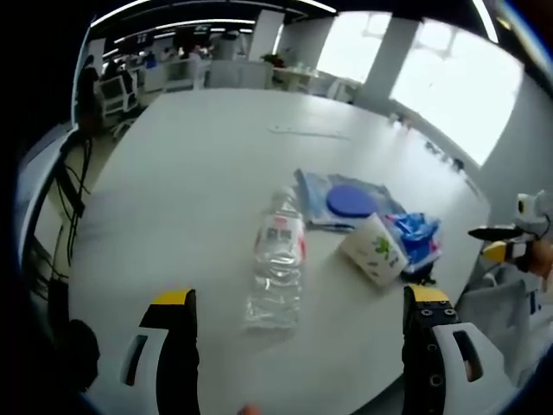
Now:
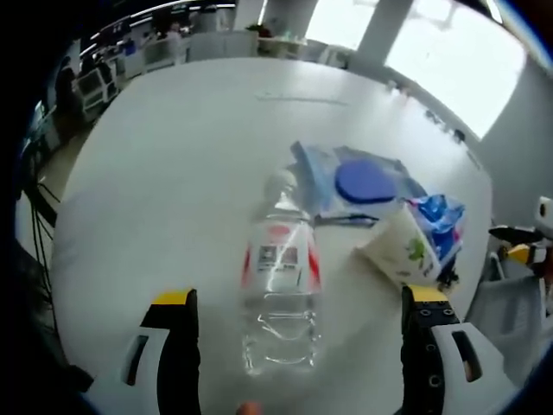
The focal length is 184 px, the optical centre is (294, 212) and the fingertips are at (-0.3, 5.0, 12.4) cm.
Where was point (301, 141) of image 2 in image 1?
[302, 168]
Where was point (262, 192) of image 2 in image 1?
[270, 203]
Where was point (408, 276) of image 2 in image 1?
[376, 266]
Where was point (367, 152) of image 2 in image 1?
[356, 179]
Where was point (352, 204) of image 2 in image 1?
[337, 216]
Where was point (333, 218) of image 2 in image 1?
[322, 225]
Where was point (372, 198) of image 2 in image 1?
[356, 213]
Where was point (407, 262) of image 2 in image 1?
[374, 254]
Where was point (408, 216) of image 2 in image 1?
[376, 221]
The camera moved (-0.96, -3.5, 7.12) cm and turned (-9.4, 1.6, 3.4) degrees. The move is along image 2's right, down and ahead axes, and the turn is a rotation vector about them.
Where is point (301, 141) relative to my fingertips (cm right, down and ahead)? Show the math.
In image 1: (302, 168)
Lens distortion: small
Corrected for the turn = (302, 168) rotated by (9.4, -1.6, -3.4) degrees = (293, 134)
Parallax in x = 293 - 301 = -8 px, too small to triangulate
Depth by eye: about 28.2 cm
Right of the camera: about 1.3 cm
Down from the camera: about -11.5 cm
From the fingertips = (right, down, depth) - fingertips = (1.3, -11.5, 28.2) - (-0.3, 5.0, 12.4) = (1.6, -16.5, 15.8) cm
Would closing now pinch that exact spot? no
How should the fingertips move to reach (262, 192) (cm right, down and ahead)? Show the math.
In image 1: (270, 203)
Lens distortion: small
Corrected for the turn = (270, 203) rotated by (9.4, -1.6, -3.4) degrees = (263, 174)
Parallax in y = 174 - 192 = -18 px
Pixels from centre = 174 - 212 = -38 px
Depth = (focal length * move down - pixels from centre * move ahead) / parallax = (184 * (-3.5) - (-38) * 7.12) / (-18) = (-644 - (-270.56)) / (-18) = -373.44 / (-18) = 20.7 cm
Right of the camera = (x - centre x) * depth / focal length = (262 - 294) * 20.7 / 184 = -3.6 cm
Down from the camera = (y - centre y) * depth / focal length = (192 - 212) * 20.7 / 184 = -2.2 cm
From the fingertips = (right, down, depth) - fingertips = (-3.6, -2.2, 20.7) - (-0.3, 5.0, 12.4) = (-3.3, -7.2, 8.3) cm
Would closing now pinch that exact spot? no
